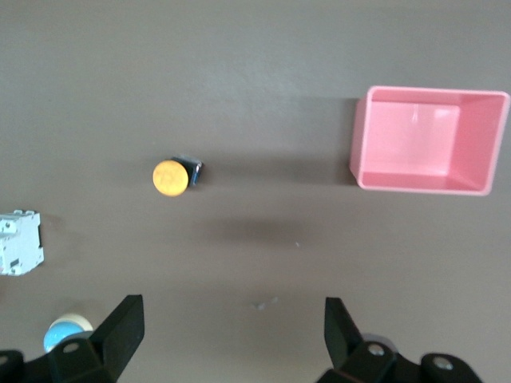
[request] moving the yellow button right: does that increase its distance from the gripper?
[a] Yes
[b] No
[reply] b
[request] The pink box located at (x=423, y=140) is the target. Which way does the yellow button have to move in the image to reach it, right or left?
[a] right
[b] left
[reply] a
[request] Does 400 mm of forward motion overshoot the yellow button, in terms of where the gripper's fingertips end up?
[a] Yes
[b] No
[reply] a
